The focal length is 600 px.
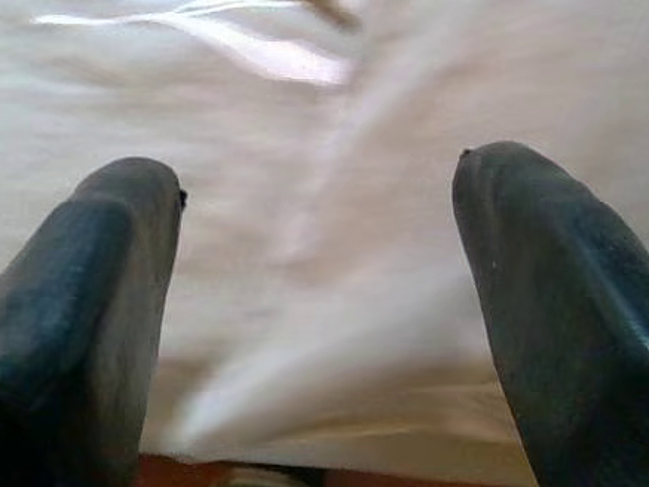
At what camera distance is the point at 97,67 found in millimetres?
239

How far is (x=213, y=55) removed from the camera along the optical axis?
0.233 meters

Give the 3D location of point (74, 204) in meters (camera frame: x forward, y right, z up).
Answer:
(0.072, -0.031, 0.005)

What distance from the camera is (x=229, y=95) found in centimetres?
23.3

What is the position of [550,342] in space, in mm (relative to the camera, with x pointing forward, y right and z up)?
(70, 26, -11)

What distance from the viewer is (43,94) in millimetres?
240

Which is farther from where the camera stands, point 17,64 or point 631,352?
point 17,64

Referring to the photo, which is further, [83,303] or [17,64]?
[17,64]

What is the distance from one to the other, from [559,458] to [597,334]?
0.059 feet

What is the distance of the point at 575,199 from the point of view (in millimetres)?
73

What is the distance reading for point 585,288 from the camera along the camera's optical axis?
0.207ft

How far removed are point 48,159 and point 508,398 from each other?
215 mm

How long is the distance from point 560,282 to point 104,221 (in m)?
0.052

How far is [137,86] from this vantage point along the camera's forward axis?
237 millimetres

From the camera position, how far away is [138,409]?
7.2cm

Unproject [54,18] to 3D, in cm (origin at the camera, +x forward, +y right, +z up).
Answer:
(24.3, -11.4, 9.5)

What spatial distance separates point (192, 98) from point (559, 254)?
19.3cm

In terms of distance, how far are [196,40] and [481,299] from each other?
0.186 meters

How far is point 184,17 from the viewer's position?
24.0cm
